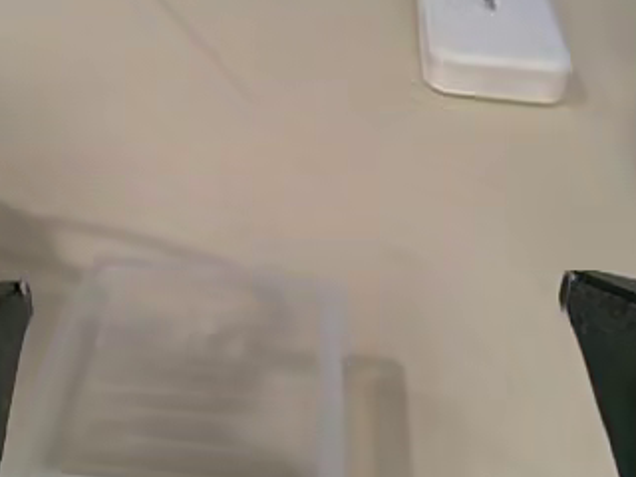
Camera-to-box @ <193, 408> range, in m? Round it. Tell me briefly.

The box @ <193, 408> lies at roughly 0.30 metres from the camera.

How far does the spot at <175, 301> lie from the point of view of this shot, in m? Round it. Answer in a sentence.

From the look of it, the spot at <175, 301> is 0.34 metres from the camera.

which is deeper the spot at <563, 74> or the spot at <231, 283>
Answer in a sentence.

Of the pair the spot at <563, 74> and the spot at <231, 283>, the one farther out is the spot at <563, 74>.

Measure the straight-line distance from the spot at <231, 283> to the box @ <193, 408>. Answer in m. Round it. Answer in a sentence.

The estimated distance from the box @ <193, 408> to the spot at <231, 283> is 0.07 metres.

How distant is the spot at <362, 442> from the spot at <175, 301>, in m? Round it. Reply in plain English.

Straight-line distance, the spot at <175, 301> to the spot at <362, 442>: 0.10 metres.

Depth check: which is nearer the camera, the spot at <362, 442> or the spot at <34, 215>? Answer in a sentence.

Of the spot at <362, 442> and the spot at <34, 215>, the one in front from the camera's view is the spot at <362, 442>.

